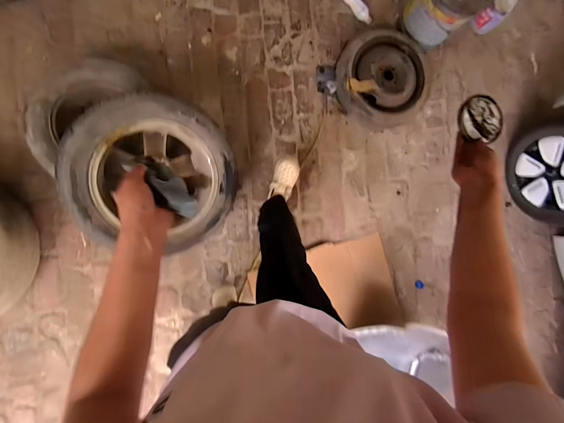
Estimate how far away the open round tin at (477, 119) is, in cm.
55.3
